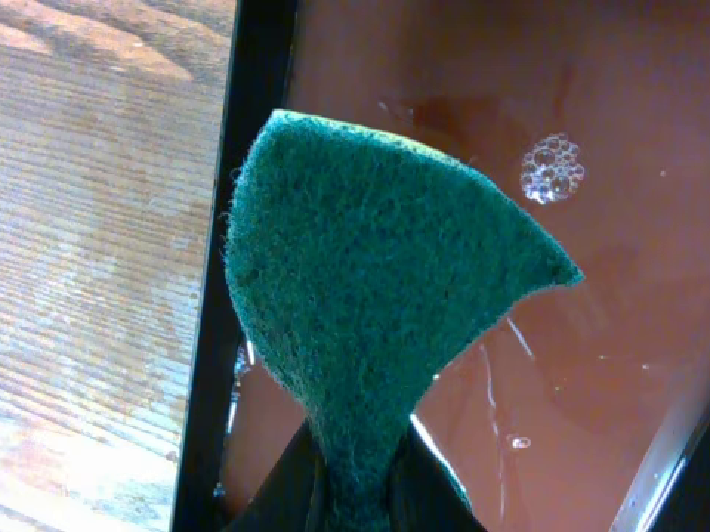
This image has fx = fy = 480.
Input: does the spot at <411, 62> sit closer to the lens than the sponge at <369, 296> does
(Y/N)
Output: N.
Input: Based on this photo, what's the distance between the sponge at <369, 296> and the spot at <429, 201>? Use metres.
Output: 0.017 m.
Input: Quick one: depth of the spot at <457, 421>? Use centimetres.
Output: 19.8 cm.
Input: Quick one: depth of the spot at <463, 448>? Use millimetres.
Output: 201 mm.
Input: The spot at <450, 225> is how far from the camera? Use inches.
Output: 2.9 in.
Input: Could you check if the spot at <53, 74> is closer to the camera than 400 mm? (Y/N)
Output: Y.
